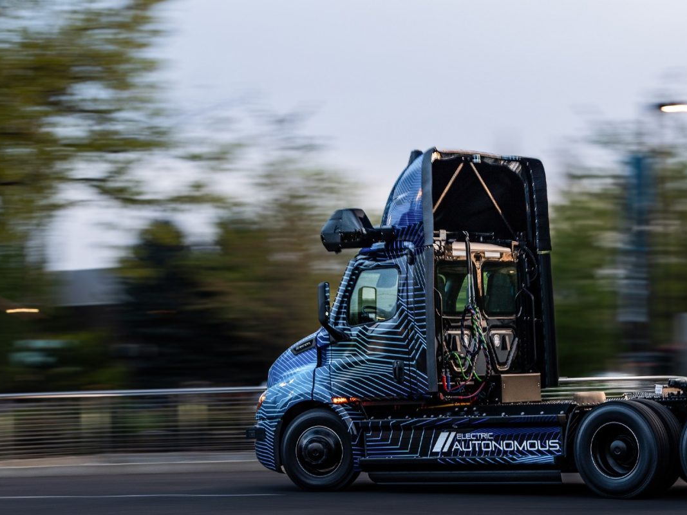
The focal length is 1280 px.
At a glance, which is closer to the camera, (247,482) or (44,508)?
(44,508)

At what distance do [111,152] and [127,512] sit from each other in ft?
36.3

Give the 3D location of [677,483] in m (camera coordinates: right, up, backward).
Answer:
(3.46, -2.35, -13.10)

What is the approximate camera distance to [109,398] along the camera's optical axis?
19.3m

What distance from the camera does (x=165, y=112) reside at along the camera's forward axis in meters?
22.4

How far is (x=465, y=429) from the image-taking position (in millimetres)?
12837

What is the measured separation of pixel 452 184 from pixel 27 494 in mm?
6035

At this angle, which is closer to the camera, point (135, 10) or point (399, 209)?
point (399, 209)

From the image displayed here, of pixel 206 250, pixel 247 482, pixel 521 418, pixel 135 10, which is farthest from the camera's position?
pixel 206 250

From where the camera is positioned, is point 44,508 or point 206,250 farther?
point 206,250

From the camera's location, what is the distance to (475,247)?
46.1 ft

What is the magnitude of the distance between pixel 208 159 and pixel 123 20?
2.94m

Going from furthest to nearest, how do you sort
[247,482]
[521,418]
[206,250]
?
[206,250] → [247,482] → [521,418]

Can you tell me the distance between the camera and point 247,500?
42.2 feet

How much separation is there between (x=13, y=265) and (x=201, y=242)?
18.9 feet

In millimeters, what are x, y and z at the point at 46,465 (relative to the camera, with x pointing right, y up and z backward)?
(-4361, -3049, -18990)

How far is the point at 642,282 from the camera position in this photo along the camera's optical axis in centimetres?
1989

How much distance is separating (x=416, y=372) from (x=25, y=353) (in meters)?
25.8

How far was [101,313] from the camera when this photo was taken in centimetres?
4024

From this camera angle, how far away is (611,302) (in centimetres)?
3805

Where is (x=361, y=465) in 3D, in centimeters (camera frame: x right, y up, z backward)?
(19, -222, -1362)

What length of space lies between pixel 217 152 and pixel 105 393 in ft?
19.8

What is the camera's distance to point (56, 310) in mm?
38882
